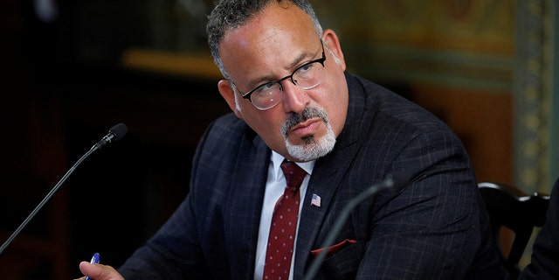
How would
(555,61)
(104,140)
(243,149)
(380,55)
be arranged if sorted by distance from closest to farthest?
(104,140) < (243,149) < (555,61) < (380,55)

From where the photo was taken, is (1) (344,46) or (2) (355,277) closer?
(2) (355,277)

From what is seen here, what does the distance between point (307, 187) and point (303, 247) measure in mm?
172

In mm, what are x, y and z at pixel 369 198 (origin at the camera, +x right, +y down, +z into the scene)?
(225, 146, 4539)

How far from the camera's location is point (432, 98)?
9.56m

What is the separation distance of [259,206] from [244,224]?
65 millimetres

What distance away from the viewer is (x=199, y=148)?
5449mm

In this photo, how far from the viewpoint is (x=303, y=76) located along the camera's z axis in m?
4.47

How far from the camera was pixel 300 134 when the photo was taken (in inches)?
177

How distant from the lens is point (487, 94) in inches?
356

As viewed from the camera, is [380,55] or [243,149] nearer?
[243,149]

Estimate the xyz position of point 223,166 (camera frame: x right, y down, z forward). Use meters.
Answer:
(-0.16, 0.08, 5.26)

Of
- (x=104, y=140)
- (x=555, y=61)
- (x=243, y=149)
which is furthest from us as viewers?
(x=555, y=61)

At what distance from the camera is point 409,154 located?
4.52m

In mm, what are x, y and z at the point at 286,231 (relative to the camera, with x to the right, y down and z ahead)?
(20, 245, 4844)

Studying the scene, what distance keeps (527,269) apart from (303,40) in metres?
0.80

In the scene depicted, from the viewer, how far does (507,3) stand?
8.68m

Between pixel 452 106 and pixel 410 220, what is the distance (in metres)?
5.02

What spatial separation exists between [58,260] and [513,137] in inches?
150

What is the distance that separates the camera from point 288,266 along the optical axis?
4797mm

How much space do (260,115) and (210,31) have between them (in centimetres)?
25

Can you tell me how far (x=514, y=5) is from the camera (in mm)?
8523

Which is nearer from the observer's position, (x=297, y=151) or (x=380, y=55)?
(x=297, y=151)
